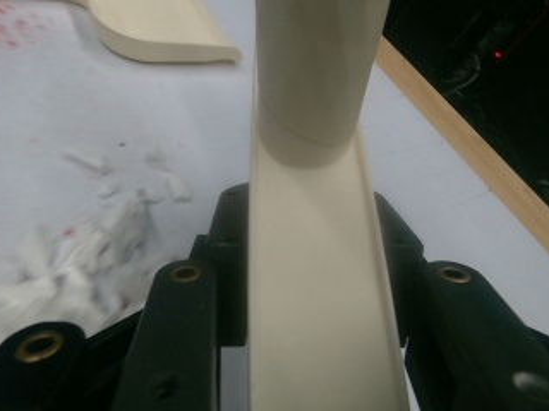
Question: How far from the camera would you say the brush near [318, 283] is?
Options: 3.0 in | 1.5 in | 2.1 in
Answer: 3.0 in

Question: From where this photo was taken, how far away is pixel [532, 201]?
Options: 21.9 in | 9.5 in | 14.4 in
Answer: 14.4 in

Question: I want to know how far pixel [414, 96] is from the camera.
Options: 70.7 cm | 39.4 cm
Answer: 39.4 cm

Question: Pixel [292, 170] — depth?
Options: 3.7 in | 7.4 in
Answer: 3.7 in

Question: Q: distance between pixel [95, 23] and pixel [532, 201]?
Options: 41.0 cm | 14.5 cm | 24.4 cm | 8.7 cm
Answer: 41.0 cm

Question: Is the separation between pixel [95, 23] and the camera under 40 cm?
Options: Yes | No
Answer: Yes

